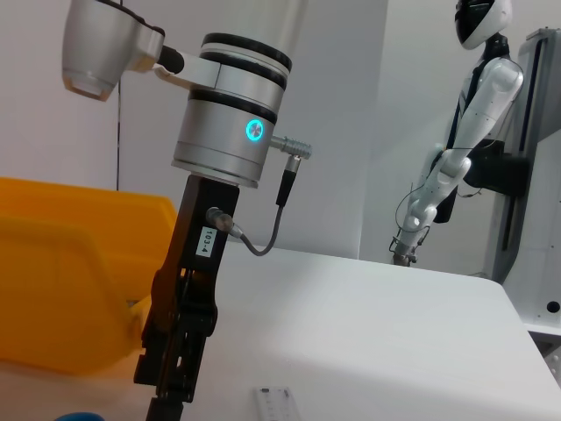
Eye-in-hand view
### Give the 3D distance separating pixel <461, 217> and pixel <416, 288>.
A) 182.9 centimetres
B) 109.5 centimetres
A

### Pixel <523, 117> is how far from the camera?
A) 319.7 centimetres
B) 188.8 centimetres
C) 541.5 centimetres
B

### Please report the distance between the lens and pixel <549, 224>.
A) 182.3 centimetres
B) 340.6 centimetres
A

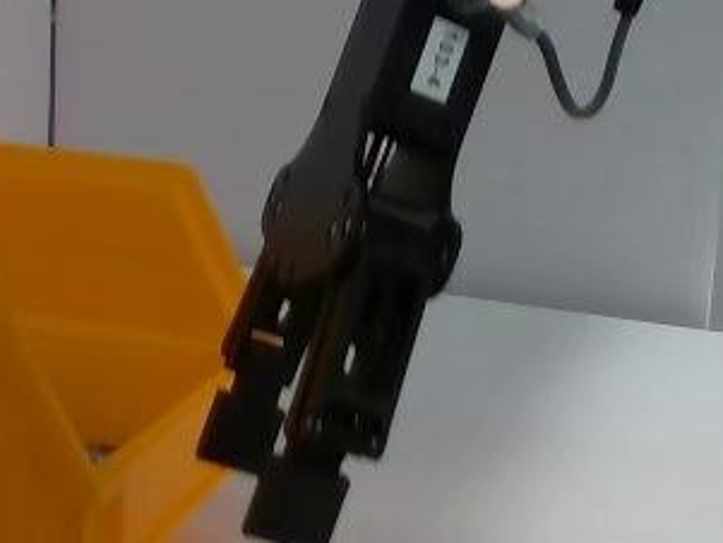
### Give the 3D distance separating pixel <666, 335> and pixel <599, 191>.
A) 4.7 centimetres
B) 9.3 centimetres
B

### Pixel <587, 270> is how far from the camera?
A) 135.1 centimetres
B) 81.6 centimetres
B

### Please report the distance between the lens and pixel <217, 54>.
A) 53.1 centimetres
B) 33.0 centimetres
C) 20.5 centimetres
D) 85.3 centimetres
D

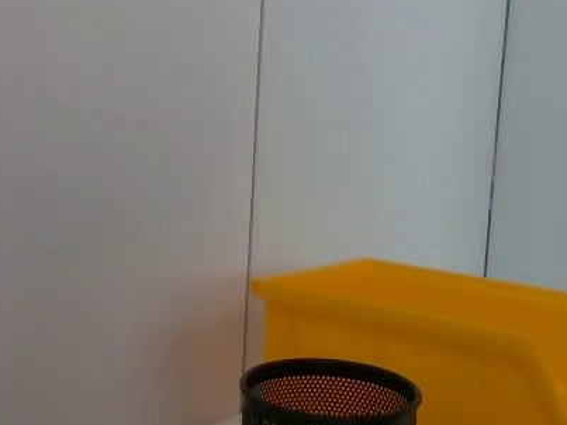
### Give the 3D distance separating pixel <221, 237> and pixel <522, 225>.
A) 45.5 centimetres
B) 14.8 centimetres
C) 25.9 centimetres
A

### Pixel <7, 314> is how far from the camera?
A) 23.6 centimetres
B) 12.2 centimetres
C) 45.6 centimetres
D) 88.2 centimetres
C

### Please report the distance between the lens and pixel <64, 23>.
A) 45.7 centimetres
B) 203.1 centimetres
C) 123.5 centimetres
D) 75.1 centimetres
A

